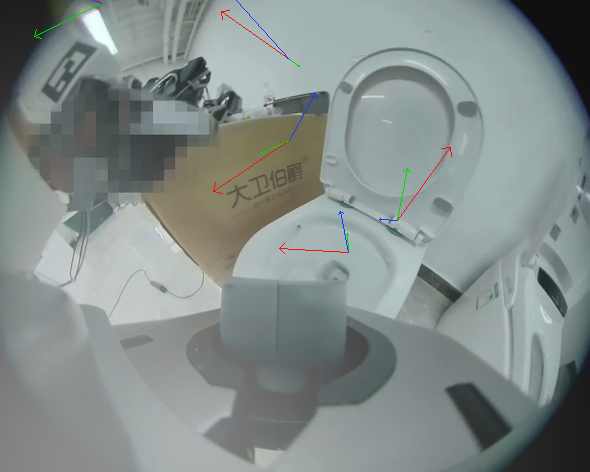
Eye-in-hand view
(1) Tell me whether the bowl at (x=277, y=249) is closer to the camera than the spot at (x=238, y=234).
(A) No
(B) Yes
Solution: B
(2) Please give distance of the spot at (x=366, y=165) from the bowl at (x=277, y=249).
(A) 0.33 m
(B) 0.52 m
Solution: A
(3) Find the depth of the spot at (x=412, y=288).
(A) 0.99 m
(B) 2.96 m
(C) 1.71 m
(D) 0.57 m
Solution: D
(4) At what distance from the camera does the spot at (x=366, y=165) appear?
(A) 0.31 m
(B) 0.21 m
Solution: A
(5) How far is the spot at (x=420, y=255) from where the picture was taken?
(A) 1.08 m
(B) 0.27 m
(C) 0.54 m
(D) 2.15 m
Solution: B
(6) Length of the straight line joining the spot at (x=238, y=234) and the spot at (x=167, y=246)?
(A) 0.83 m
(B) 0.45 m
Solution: A
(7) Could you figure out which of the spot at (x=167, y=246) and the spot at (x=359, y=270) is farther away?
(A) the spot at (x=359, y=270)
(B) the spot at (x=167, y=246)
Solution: B
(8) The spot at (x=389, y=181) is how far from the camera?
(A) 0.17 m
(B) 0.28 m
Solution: B
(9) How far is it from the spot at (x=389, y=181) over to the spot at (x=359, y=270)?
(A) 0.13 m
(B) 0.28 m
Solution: B
